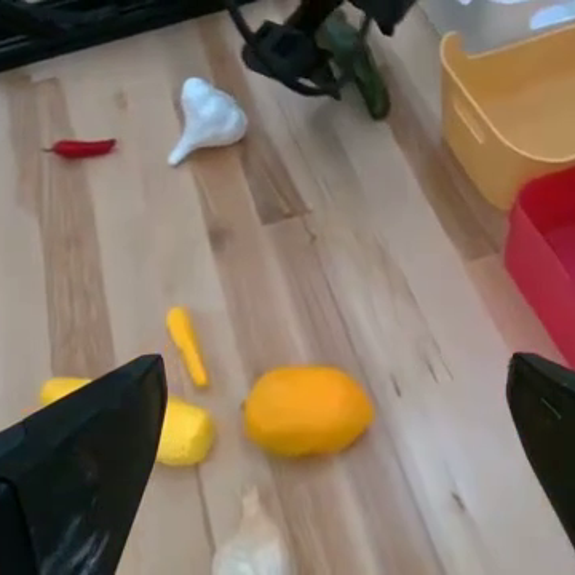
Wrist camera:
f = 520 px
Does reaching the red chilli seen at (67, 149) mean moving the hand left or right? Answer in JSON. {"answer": "left"}
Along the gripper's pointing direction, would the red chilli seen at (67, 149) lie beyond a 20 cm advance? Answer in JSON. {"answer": true}
